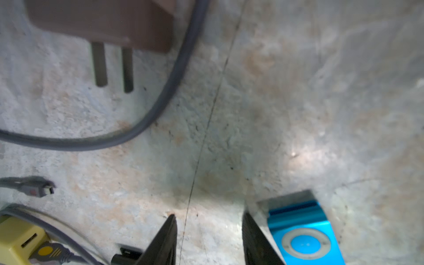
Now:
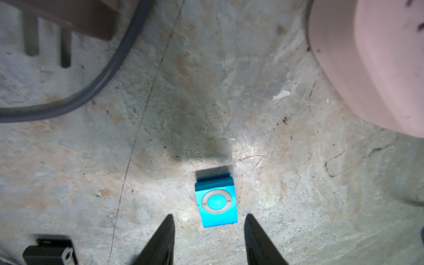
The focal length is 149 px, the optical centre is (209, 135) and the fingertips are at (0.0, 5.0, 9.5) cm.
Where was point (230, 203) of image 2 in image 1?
[328, 247]
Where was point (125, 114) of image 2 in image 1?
[187, 133]
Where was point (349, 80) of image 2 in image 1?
out of view
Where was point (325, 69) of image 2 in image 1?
out of view
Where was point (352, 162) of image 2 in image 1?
out of view
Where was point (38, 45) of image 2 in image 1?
[106, 75]
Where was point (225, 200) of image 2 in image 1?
[319, 243]
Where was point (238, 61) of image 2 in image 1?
[346, 35]
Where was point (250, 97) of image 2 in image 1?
[367, 89]
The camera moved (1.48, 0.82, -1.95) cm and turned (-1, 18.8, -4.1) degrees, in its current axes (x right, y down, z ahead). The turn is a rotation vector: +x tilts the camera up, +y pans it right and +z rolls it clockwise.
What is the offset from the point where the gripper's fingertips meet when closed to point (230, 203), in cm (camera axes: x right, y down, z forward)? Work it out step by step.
In image 1: (328, 247)
Lens distortion: small
With the camera's turn undone = (328, 247) rotated by (1, -18.8, 4.1) degrees = (256, 231)
Shift in y = 231 - 203 = 28 px
Pixels from centre = 231 - 135 = 96 px
Depth = (focal length · move down - pixels from centre · move ahead) / shift = (149 · 0.82 - 96 · (-1.95)) / 28 = (122.18 - (-187.2)) / 28 = 309.38 / 28 = 11.0 cm
Right of the camera ≈ 1.6 cm
Down from the camera ≈ 4.7 cm
From the fingertips = (right, down, depth) - fingertips = (1.6, 4.7, 11.0) - (0.0, 5.0, 9.5) = (1.6, -0.3, 1.5) cm
Between the fingers? maybe
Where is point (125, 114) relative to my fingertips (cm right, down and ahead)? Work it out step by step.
In image 1: (187, 133)
Lens distortion: small
With the camera's turn undone = (187, 133) rotated by (1, -18.8, 4.1) degrees = (133, 126)
Shift in y = 126 - 114 = 12 px
Pixels from centre = 126 - 135 = -9 px
Depth = (focal length · move down - pixels from centre · move ahead) / shift = (149 · 0.82 - (-9) · (-1.95)) / 12 = (122.18 - 17.55) / 12 = 104.63 / 12 = 8.7 cm
Right of the camera = (x - centre x) · depth / focal length = (125 - 209) · 8.7 / 149 = -4.9 cm
Down from the camera = (y - centre y) · depth / focal length = (114 - 135) · 8.7 / 149 = -1.2 cm
From the fingertips = (right, down, depth) - fingertips = (-4.9, -1.2, 8.7) - (0.0, 5.0, 9.5) = (-4.9, -6.2, -0.8) cm
Between the fingers? no
